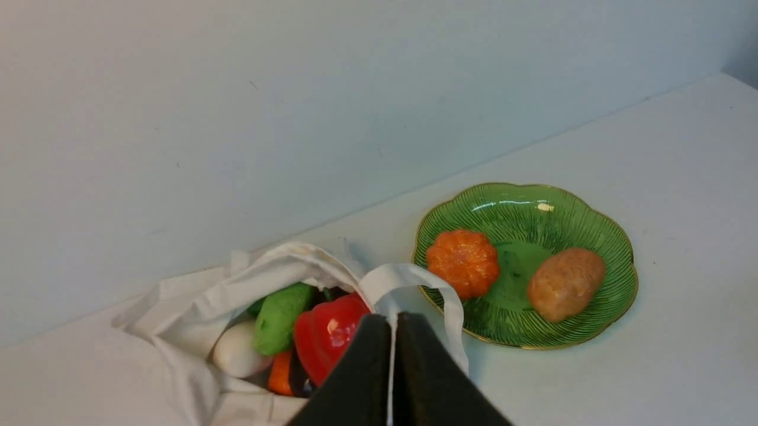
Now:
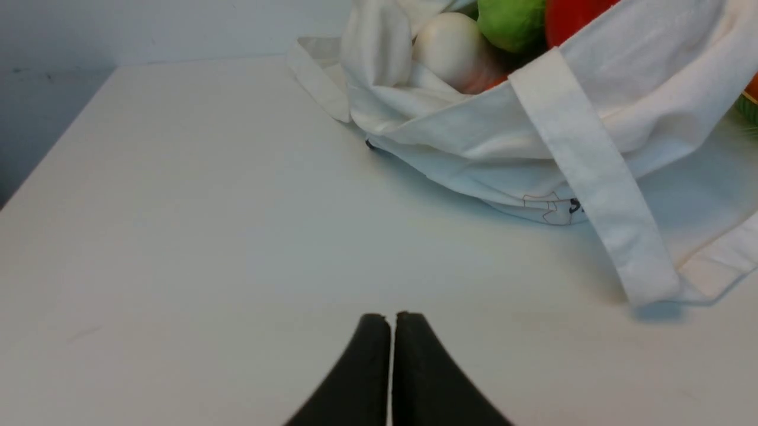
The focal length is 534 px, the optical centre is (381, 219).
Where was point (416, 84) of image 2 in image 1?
[227, 390]
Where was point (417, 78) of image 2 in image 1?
[226, 386]
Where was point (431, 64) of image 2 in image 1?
[231, 373]
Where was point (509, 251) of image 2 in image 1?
out of view
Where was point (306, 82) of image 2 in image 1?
[132, 352]
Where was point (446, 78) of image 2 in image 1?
[246, 378]
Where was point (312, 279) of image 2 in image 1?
out of view
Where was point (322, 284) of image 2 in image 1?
out of view
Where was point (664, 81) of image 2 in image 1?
hidden
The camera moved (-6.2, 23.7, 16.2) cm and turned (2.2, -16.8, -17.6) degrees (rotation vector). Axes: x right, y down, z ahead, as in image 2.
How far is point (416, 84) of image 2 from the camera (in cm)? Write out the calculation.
In image 1: (227, 390)
Lens distortion: small
Corrected for the turn = (227, 390) rotated by (-2.2, 16.8, 17.6) degrees = (339, 374)
Disparity in y = 374 - 84 = 290 px
Pixels from centre = 374 - 219 = 155 px
Depth = (focal length · move down - pixels from centre · move ahead) / disparity = (534 · 23.7 - 155 · 16.2) / 290 = (12655.8 - 2511) / 290 = 10144.8 / 290 = 35.0 cm
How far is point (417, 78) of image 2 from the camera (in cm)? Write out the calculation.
In image 1: (226, 386)
Lens distortion: small
Corrected for the turn = (226, 386) rotated by (-2.2, 16.8, 17.6) degrees = (340, 370)
Disparity in y = 370 - 78 = 292 px
Pixels from centre = 370 - 219 = 151 px
Depth = (focal length · move down - pixels from centre · move ahead) / disparity = (534 · 23.7 - 151 · 16.2) / 292 = (12655.8 - 2446.2) / 292 = 10209.6 / 292 = 35.0 cm
